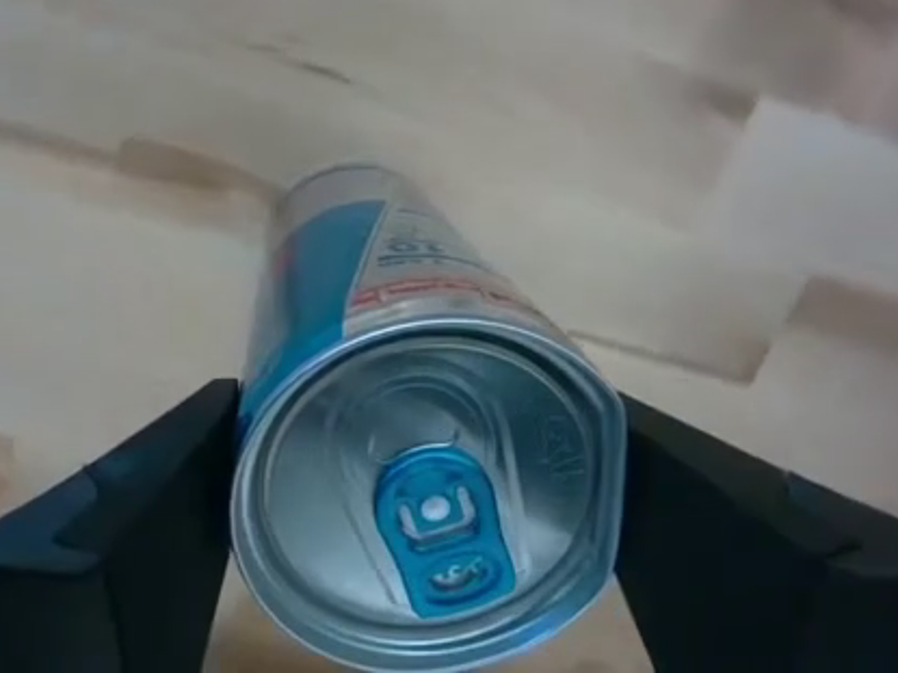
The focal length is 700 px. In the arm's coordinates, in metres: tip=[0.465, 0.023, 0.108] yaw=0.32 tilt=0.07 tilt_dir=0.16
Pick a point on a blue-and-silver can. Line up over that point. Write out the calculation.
Blue-and-silver can: pixel (425, 487)
Where the gripper would land: (413, 411)
Offset right in the picture ≈ 0.000 m
Offset up in the picture ≈ -0.001 m
Picture right, in the arm's axes = (cos(yaw), sin(yaw)) = (cos(0.32), sin(0.32)) = (0.949, 0.315)
Picture up, in the arm's axes = (-sin(yaw), cos(yaw)) = (-0.315, 0.949)
Move = offset right · picture right + offset up · picture up = 0.000 · (0.949, 0.315) + (-0.001) · (-0.315, 0.949) = (0.000, -0.001) m
Target = tip + move = (0.465, 0.023) + (0.000, -0.001) = (0.465, 0.022) m
Length of the move = √(0.000² + (-0.001)²) = 0.001 m
Lined up already (within 0.02 m)? 0.001 < 0.02, so yes
